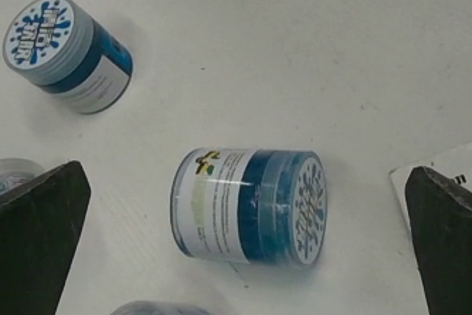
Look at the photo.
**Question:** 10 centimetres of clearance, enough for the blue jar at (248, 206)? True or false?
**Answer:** True

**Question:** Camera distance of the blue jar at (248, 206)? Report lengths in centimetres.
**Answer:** About 28.2 centimetres

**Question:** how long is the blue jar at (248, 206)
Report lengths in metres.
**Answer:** About 0.089 metres

